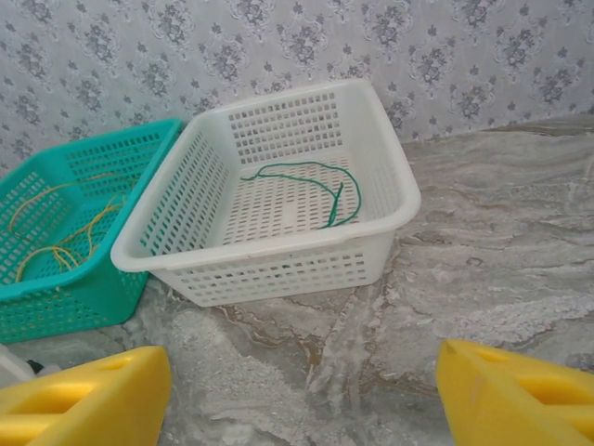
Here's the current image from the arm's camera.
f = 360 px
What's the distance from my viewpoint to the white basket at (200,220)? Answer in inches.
17.4 inches.
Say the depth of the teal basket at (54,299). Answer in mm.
329 millimeters.
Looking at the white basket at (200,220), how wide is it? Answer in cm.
26.5 centimeters.
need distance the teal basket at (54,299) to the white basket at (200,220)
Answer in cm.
17.1 centimeters.
